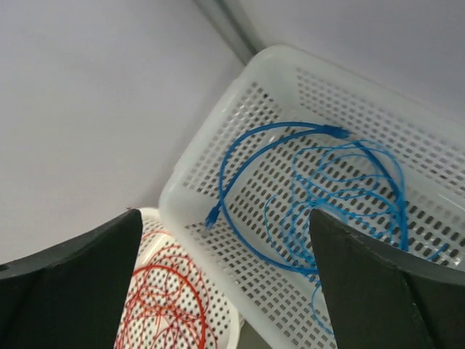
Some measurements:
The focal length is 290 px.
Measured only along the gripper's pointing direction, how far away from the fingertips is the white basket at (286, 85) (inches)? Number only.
9.8
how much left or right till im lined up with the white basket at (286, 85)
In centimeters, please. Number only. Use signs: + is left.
-7.5
